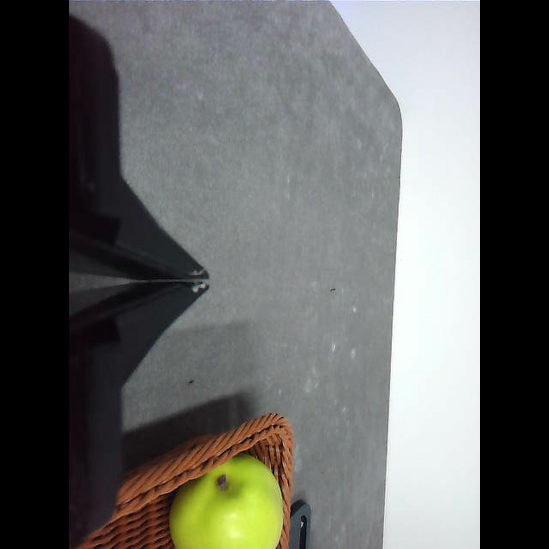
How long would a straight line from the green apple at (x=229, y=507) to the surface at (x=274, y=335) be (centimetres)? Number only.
18.6
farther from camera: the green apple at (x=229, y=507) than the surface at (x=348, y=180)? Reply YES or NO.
NO.
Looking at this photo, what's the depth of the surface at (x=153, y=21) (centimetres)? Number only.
25.6
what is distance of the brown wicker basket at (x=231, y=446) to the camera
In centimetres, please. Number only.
24.1
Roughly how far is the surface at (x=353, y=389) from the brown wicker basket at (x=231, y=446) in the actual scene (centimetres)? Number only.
38.1
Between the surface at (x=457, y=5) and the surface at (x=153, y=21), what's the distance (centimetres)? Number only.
65.2
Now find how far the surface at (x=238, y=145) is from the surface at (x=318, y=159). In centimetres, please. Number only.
15.1
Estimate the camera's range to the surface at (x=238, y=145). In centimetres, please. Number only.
33.5
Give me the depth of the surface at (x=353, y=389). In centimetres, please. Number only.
58.8
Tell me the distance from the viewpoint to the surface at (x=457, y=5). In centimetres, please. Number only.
67.1
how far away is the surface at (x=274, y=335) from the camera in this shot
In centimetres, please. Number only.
39.7
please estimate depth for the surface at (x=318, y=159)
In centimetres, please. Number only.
45.8
